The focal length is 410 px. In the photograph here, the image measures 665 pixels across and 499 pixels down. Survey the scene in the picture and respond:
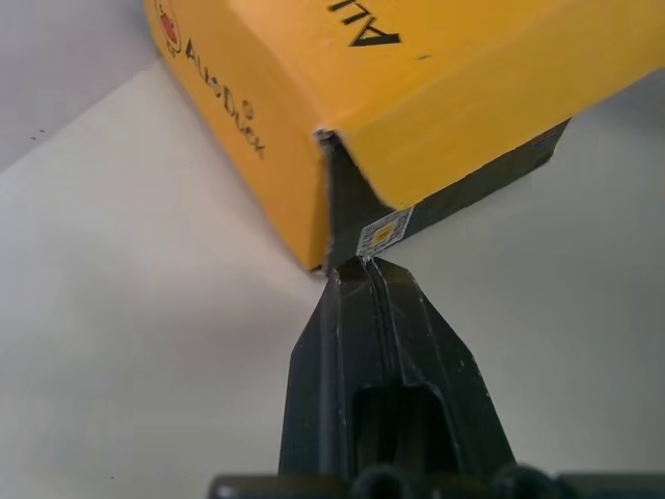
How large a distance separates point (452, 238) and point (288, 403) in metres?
0.116

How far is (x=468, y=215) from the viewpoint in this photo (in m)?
0.170

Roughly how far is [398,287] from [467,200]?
10.4cm

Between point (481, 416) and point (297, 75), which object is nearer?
point (481, 416)

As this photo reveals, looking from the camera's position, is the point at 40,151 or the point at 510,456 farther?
the point at 40,151

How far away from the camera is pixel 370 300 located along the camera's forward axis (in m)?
0.072

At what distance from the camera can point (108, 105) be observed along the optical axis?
0.189 metres

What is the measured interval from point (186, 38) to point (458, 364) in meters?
0.141

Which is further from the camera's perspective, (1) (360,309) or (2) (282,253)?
(2) (282,253)

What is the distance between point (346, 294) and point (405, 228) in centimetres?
8.0

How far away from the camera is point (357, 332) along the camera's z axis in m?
0.066

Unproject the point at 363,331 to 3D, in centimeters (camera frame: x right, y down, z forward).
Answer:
(0.5, 1.3, 6.6)

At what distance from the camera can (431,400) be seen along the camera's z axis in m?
0.059

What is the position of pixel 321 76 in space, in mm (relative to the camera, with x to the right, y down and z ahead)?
(-2, -34, 79)

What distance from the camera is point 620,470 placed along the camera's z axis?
5.05 inches

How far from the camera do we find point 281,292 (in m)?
0.141

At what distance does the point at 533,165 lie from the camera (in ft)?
0.590

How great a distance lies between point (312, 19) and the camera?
3.50 inches

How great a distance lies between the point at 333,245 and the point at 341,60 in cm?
5.4

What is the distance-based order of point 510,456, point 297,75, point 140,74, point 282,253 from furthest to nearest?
point 140,74
point 282,253
point 297,75
point 510,456

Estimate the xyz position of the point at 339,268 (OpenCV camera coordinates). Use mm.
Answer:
(1, 4, 83)

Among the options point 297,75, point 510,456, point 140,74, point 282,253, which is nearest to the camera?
point 510,456
